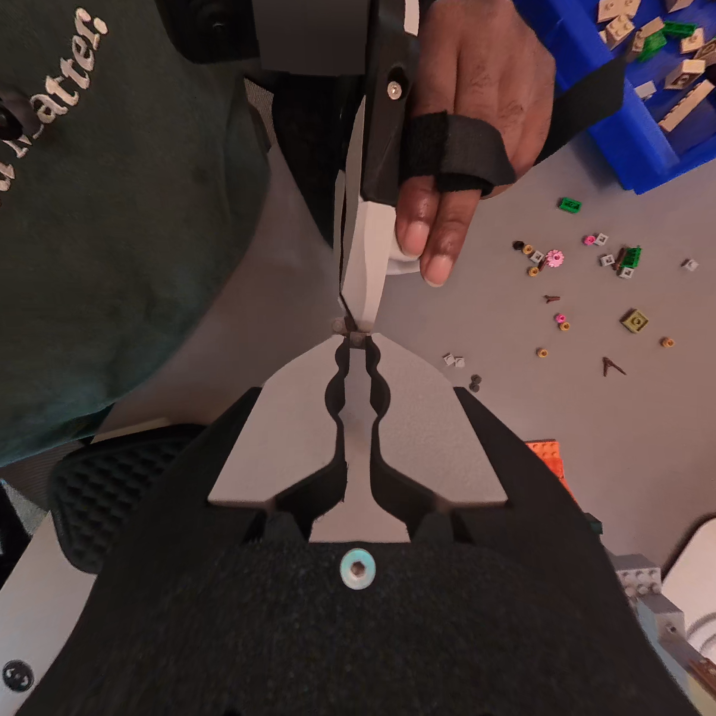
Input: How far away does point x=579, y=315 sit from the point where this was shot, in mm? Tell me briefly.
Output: The z-distance from the camera to point x=579, y=315 is 271 millimetres.
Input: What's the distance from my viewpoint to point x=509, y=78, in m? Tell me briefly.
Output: The camera is separated from point x=509, y=78 by 0.125 metres.
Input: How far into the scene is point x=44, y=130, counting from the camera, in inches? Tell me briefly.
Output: Point x=44, y=130 lies at roughly 5.7 inches from the camera.
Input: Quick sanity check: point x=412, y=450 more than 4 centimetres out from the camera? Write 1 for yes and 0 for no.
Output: 1
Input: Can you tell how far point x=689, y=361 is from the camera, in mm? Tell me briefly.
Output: The range from the camera to point x=689, y=361 is 267 millimetres.
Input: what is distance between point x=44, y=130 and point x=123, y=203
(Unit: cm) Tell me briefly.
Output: Straight-line distance, point x=44, y=130 to point x=123, y=203: 4.4 centimetres.
